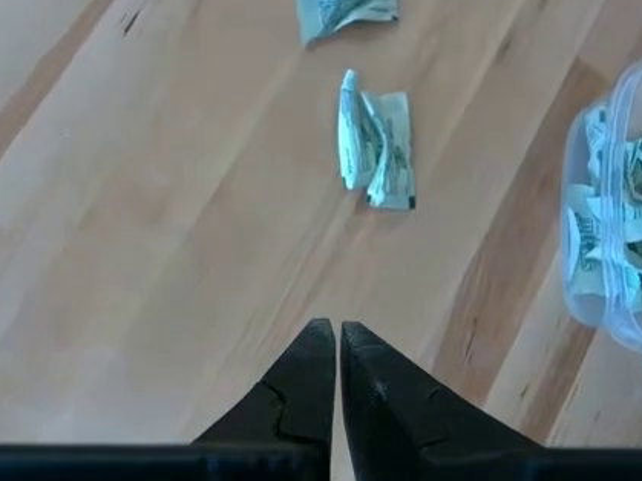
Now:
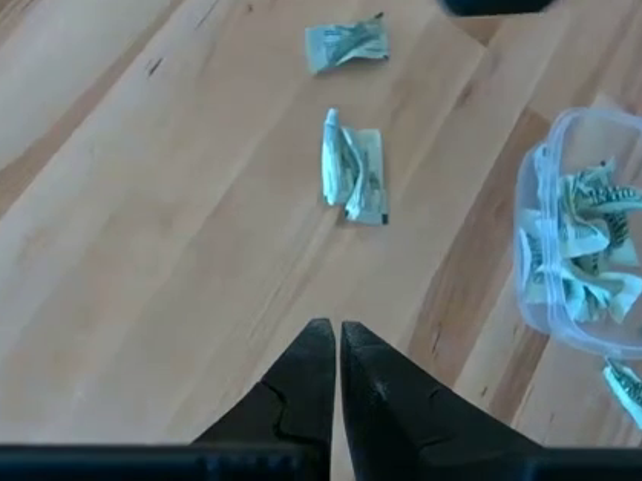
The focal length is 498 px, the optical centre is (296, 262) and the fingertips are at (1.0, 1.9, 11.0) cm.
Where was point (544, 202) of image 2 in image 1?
[597, 176]
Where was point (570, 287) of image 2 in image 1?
[623, 274]
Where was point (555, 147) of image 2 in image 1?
[614, 110]
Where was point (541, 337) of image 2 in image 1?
[587, 331]
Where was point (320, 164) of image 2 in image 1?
[336, 139]
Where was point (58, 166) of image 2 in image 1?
[21, 151]
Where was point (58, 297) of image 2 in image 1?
[34, 309]
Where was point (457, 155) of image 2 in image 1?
[495, 121]
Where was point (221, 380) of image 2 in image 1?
[235, 385]
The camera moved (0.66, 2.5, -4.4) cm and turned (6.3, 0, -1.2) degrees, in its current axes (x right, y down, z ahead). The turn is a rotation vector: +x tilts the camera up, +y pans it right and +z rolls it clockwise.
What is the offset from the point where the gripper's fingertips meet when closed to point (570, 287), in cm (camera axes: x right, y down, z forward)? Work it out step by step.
Same point in image 1: (623, 274)
Lens distortion: small
Corrected for the turn = (623, 274) rotated by (-6.3, 0, 1.2) degrees = (625, 336)
Shift in x = 625 - 570 = 55 px
Pixels from centre = 625 - 296 = 329 px
Depth = (focal length * move right - pixels from centre * move ahead) / shift = (498 * 0.66 - 329 * (-4.4)) / 55 = (328.68 - (-1447.6)) / 55 = 1776.28 / 55 = 32.3 cm
Right of the camera ≈ 17.9 cm
Down from the camera ≈ 1.6 cm
From the fingertips = (right, down, depth) - fingertips = (17.9, 1.6, 32.3) - (1.0, 1.9, 11.0) = (16.9, -0.3, 21.3) cm
Would closing now pinch that exact spot? no
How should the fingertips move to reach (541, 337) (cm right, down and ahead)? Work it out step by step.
Same point in image 1: (587, 331)
Lens distortion: small
Corrected for the turn = (587, 331) rotated by (-6.3, 0, 1.2) degrees = (591, 394)
Shift in y = 394 - 337 = 57 px
Pixels from centre = 394 - 262 = 132 px
Depth = (focal length * move down - pixels from centre * move ahead) / shift = (498 * 2.5 - 132 * (-4.4)) / 57 = (1245 - (-580.8)) / 57 = 1825.8 / 57 = 32.0 cm
Right of the camera ≈ 15.9 cm
Down from the camera ≈ 4.8 cm
From the fingertips = (right, down, depth) - fingertips = (15.9, 4.8, 32.0) - (1.0, 1.9, 11.0) = (14.9, 2.9, 21.0) cm
Would closing now pinch that exact spot? no
